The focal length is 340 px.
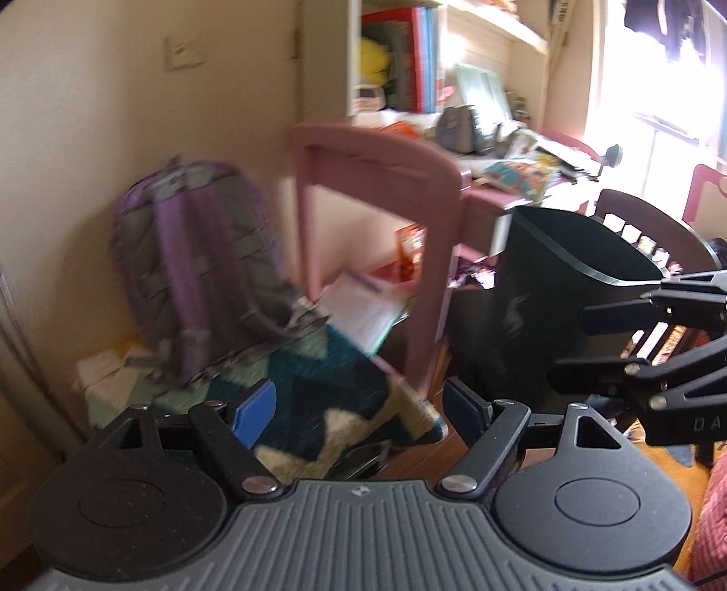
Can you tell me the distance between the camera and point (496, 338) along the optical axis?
48.8cm

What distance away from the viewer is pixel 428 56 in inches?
25.27

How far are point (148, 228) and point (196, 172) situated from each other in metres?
0.153

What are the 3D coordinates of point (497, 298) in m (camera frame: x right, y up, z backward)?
(0.203, 0.008, -0.482)

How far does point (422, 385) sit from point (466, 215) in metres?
0.398

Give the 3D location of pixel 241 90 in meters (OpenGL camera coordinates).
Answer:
(-0.273, 0.483, -0.629)

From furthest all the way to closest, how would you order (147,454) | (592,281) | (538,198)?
(538,198) → (592,281) → (147,454)

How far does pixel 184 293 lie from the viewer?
1.917 ft

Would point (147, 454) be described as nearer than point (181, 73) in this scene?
Yes

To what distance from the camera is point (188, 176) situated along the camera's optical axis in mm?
593

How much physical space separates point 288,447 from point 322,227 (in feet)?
2.058

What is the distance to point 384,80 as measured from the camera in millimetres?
675

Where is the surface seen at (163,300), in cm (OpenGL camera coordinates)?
(-38.4, 0.7, -58.3)

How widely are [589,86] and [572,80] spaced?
80 millimetres

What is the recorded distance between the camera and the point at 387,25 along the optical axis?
587 mm

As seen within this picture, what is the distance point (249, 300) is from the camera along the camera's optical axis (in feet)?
2.143

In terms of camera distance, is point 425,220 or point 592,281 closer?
point 592,281

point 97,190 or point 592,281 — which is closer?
point 592,281

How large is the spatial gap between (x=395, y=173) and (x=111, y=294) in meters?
0.671

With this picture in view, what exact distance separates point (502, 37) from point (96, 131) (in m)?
1.510

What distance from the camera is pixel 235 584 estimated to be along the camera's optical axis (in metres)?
0.034

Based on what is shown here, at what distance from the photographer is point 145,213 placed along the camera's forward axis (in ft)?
1.811

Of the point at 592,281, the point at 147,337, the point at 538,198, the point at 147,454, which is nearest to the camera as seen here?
the point at 147,454
